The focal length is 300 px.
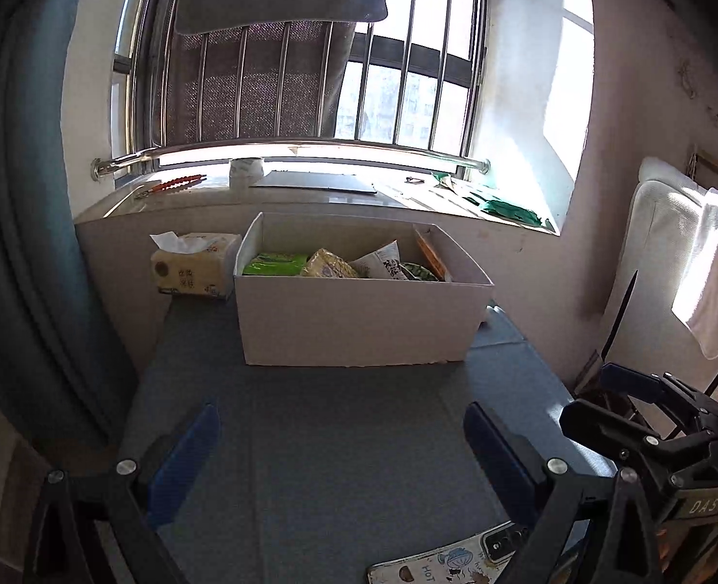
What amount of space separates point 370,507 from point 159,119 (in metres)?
1.096

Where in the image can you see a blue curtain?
[25,223]

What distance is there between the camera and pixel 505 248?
657 mm

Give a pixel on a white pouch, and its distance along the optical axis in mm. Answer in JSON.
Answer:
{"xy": [381, 265], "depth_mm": 385}

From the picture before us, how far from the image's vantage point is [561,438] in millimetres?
276

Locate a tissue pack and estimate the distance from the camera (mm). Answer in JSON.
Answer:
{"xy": [194, 272], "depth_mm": 400}

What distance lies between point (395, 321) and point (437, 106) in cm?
87.3

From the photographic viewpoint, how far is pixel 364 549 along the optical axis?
170mm

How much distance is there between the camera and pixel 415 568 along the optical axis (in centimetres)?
15.1

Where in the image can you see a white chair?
(664,282)

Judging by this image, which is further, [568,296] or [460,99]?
[460,99]

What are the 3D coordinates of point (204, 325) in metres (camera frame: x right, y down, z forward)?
(-0.214, 0.043, 0.374)

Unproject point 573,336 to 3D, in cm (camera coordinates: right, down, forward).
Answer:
(84.4, 15.2, 93.9)

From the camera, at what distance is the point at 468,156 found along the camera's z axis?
103.4 centimetres

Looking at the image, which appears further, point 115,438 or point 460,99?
point 460,99

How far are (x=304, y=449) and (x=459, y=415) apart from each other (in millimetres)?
175

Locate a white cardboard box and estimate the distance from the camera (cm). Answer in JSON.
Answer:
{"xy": [359, 320], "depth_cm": 31.2}

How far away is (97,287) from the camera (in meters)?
0.475

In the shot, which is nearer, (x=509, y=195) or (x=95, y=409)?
(x=95, y=409)

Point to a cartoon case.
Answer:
[451,572]

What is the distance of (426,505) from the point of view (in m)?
0.208

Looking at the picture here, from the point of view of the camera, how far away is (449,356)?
370 millimetres

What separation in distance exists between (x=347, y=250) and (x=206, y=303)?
9.43 inches
